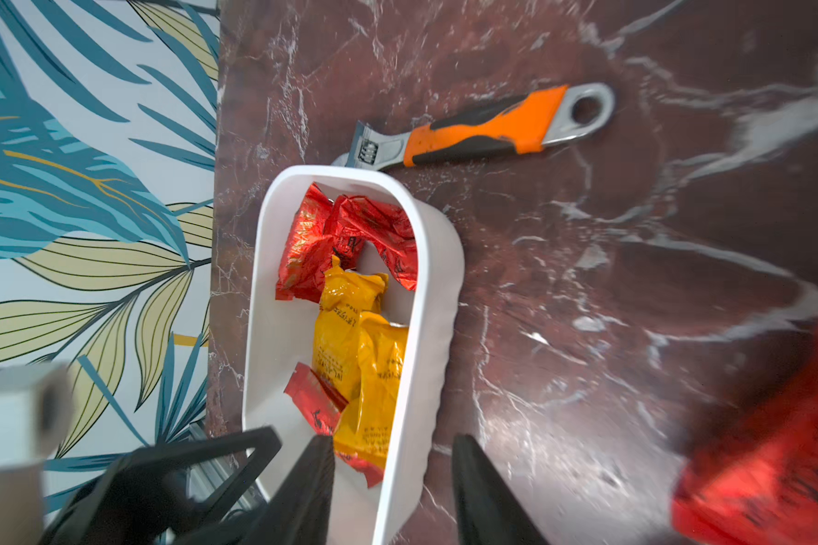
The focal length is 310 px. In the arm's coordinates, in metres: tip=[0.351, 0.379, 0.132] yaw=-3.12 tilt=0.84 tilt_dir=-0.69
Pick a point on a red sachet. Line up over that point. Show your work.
Red sachet: at (757, 499)
Going straight down, the gripper lands at: (518, 372)
Error right in the picture ≈ 0.087 m
Error up in the picture ≈ -0.018 m
Picture right, in the arm's axes = (cos(yaw), sin(yaw)) = (cos(-3.12), sin(-3.12)) = (-1.000, -0.022)
Picture up, in the arm's axes = (-sin(yaw), cos(yaw)) = (0.022, -1.000)
Move = error right · picture right + error up · picture up = 0.087 · (-1.000, -0.022) + (-0.018) · (0.022, -1.000) = (-0.087, 0.016) m
Target = tip + move = (0.351, 0.379) + (-0.087, 0.016) = (0.264, 0.395) m
Length of the move = √((-0.087)² + 0.016²) = 0.088 m
Lined up to begin with (within 0.02 m)? 0.088 ≥ 0.02, so no
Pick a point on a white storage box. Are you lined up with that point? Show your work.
White storage box: at (289, 333)
Going straight down, the gripper lands at: (518, 372)
Error right in the picture ≈ -0.190 m
Error up in the picture ≈ 0.006 m
Picture right, in the arm's axes = (cos(yaw), sin(yaw)) = (cos(-3.12), sin(-3.12)) = (-1.000, -0.022)
Picture up, in the arm's axes = (-sin(yaw), cos(yaw)) = (0.022, -1.000)
Move = error right · picture right + error up · picture up = -0.190 · (-1.000, -0.022) + 0.006 · (0.022, -1.000) = (0.190, -0.002) m
Target = tip + move = (0.351, 0.379) + (0.190, -0.002) = (0.541, 0.377) m
Length of the move = √(0.190² + (-0.002)²) = 0.190 m
Lined up (within 0.02 m)? 0.190 ≥ 0.02, so no
